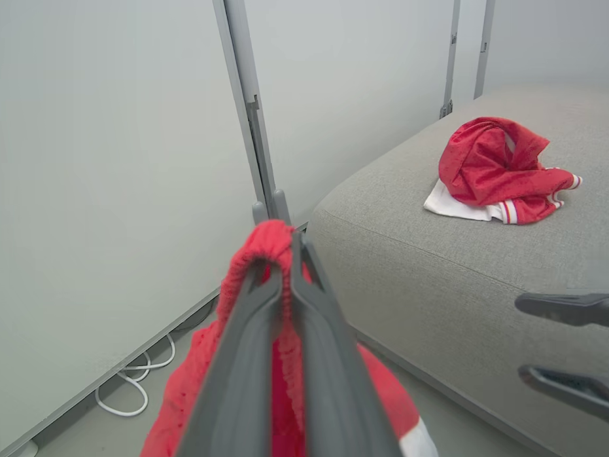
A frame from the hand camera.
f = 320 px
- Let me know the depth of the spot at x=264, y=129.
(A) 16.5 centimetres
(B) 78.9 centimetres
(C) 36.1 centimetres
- B
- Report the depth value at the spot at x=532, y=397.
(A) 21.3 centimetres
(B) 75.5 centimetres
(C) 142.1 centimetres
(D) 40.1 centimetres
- D
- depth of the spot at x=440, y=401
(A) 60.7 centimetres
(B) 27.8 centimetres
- A
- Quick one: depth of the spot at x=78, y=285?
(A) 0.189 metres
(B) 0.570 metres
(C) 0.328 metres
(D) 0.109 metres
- B
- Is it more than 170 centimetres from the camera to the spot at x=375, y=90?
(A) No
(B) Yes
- A
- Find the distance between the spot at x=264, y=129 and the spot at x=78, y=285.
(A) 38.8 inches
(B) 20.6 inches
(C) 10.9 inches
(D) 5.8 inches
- B
